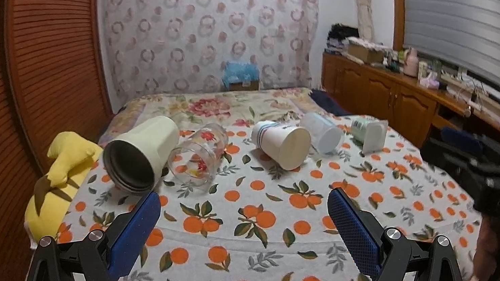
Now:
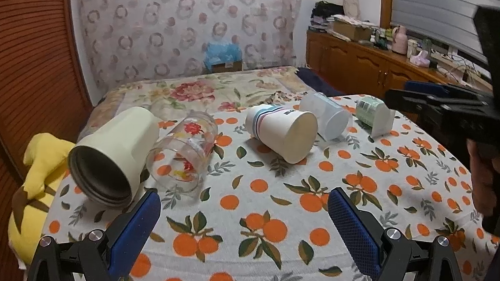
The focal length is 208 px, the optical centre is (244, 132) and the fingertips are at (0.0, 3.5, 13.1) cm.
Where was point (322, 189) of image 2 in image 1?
[310, 191]
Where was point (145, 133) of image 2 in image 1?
[170, 136]
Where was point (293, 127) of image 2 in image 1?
[289, 140]
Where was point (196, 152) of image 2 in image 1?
[209, 155]
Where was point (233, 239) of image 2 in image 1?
[231, 222]
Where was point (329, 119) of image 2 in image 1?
[322, 135]
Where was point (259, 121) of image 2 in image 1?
[262, 134]
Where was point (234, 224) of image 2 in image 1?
[233, 212]
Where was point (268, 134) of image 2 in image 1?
[268, 145]
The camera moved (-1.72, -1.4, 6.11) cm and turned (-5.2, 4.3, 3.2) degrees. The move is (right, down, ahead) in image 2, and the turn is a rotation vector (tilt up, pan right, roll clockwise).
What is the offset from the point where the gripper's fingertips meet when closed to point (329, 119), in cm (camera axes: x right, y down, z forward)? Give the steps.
In image 1: (322, 135)
Lens distortion: small
Without the rotation = (322, 135) rotated by (5.2, -4.3, -3.2) degrees = (304, 112)
Parallax in x = 304 - 329 = -25 px
Pixels from centre = 304 - 244 = 60 px
Depth = (focal length * move right - pixels from centre * move ahead) / parallax = (208 * (-1.72) - 60 * 6.11) / (-25) = (-357.76 - 366.6) / (-25) = -724.36 / (-25) = 29.0 cm
Right of the camera ~ 12.7 cm
Down from the camera ~ -2.0 cm
Offset = (right, down, depth) - fingertips = (12.7, -2.0, 29.0) - (0.0, 3.5, 13.1) = (12.7, -5.5, 15.9) cm
Between the fingers? no
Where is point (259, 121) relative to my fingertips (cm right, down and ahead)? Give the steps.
In image 1: (262, 134)
Lens distortion: small
Without the rotation = (262, 134) rotated by (5.2, -4.3, -3.2) degrees = (246, 115)
Parallax in x = 246 - 259 = -13 px
Pixels from centre = 246 - 244 = 2 px
Depth = (focal length * move right - pixels from centre * move ahead) / parallax = (208 * (-1.72) - 2 * 6.11) / (-13) = (-357.76 - 12.22) / (-13) = -369.98 / (-13) = 28.5 cm
Right of the camera = (x - centre x) * depth / focal length = (259 - 244) * 28.5 / 208 = 2.1 cm
Down from the camera = (y - centre y) * depth / focal length = (121 - 132) * 28.5 / 208 = -1.5 cm
Offset = (right, down, depth) - fingertips = (2.1, -1.5, 28.5) - (0.0, 3.5, 13.1) = (2.1, -5.0, 15.4) cm
Between the fingers? no
